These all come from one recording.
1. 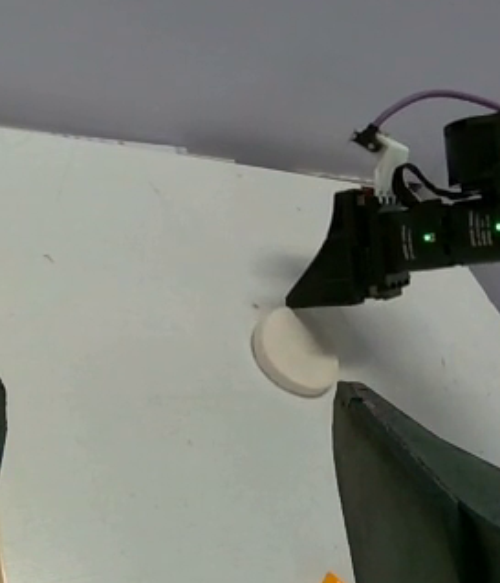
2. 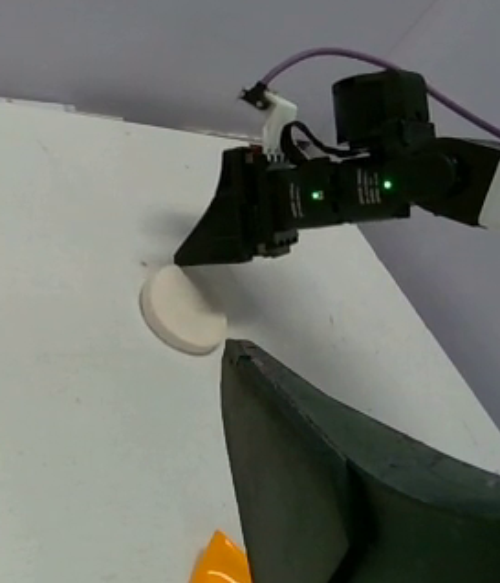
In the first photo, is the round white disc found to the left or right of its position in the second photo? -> right
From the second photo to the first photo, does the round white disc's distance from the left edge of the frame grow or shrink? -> grow
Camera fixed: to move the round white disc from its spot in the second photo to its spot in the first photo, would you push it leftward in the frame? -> no
